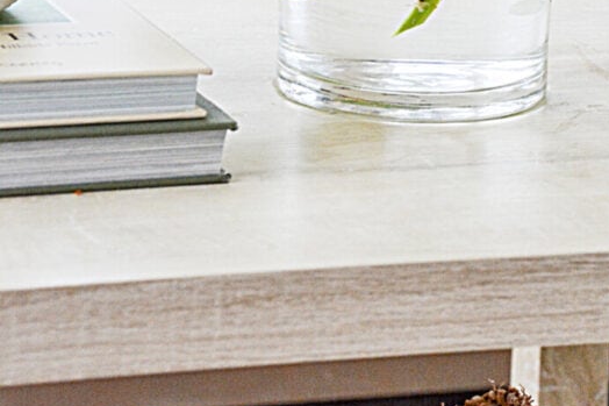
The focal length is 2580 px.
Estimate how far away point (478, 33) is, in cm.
145.3
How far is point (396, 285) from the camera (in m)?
1.278
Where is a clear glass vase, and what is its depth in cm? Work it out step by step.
Pixel: (409, 18)
Edges: (281, 8), (547, 22)
Apparent size = √((547 − 281)² + (22 − 8)²) = 266 px
Real size ≈ 15.1 cm
Distance from the camera = focal length × real size ÷ apparent size = 2580 × 15.1 ÷ 266 = 146.5 cm
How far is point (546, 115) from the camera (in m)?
1.481
